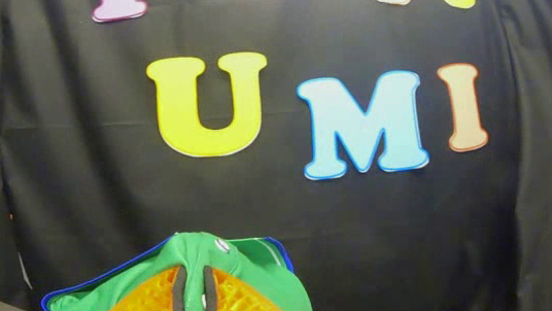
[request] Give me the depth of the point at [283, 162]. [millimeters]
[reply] 905 millimeters
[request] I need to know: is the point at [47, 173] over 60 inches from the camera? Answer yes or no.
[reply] no
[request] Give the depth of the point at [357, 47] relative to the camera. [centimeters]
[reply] 89.4 centimeters
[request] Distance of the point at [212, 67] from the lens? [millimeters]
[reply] 875 millimeters
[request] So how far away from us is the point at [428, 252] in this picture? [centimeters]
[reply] 94.9 centimeters
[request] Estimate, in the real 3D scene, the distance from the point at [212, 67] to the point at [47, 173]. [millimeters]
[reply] 577 millimeters
